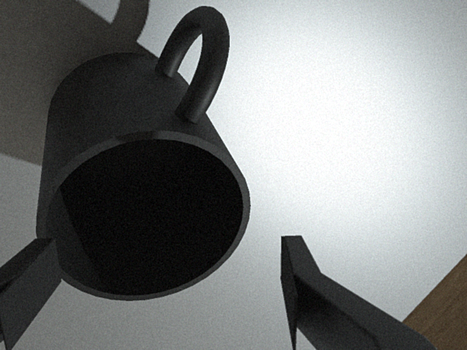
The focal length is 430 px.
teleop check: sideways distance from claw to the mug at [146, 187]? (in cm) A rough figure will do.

Left 3 centimeters

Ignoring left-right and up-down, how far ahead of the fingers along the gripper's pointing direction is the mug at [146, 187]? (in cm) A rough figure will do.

Roughly 11 centimeters

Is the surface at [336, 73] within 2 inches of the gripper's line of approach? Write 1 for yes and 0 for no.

0

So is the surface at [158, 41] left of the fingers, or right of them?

Left

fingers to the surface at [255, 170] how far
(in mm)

Roughly 142 millimeters

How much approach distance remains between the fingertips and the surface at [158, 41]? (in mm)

Roughly 100 millimeters

